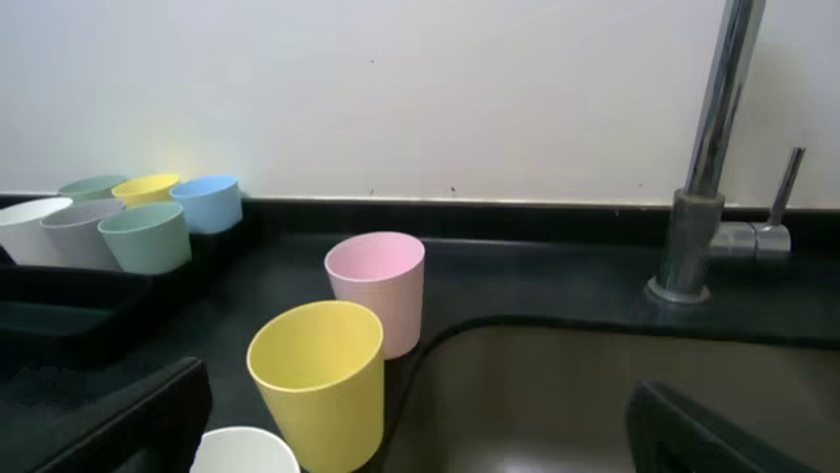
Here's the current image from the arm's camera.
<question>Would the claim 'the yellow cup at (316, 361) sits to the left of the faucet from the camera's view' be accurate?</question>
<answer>yes</answer>
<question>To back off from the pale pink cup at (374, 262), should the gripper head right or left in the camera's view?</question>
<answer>right</answer>
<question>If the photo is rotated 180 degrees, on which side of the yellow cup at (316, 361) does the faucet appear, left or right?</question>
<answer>left</answer>
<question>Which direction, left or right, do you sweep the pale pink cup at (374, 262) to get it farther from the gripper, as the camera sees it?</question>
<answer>left</answer>
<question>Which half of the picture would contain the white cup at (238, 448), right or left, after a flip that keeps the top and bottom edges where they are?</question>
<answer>right</answer>
